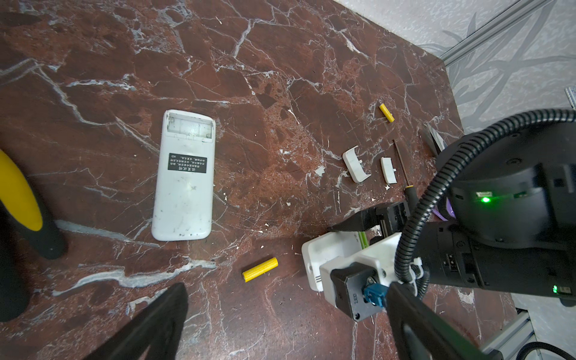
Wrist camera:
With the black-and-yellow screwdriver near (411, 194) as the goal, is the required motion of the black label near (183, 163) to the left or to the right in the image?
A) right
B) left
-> A
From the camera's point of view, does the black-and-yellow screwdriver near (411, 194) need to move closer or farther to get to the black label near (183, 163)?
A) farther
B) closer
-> B
